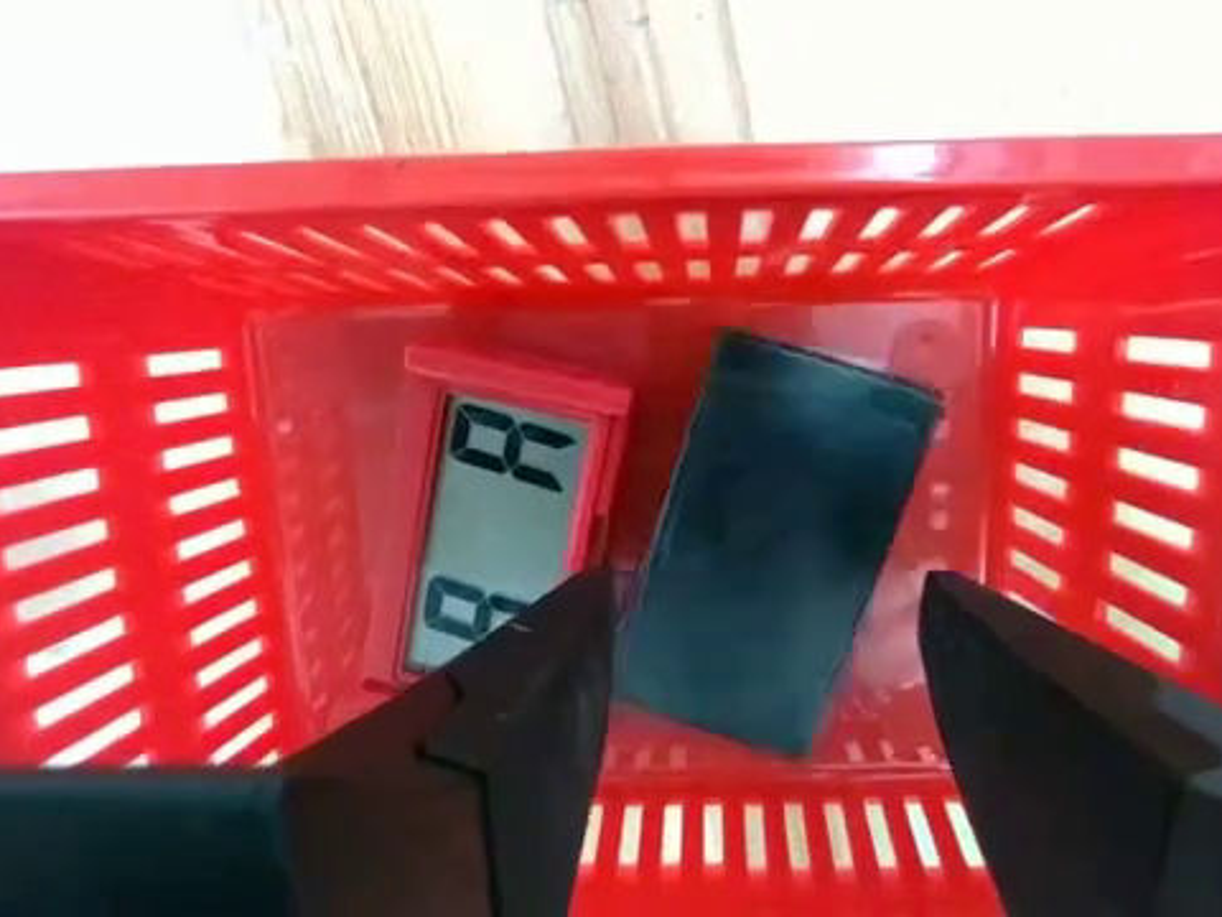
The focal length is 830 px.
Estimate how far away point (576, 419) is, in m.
0.126
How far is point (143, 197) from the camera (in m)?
0.080
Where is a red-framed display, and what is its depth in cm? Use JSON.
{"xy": [492, 520], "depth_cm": 13.0}
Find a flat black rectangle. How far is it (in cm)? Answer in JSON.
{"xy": [772, 538], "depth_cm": 12.5}
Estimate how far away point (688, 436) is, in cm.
12.5
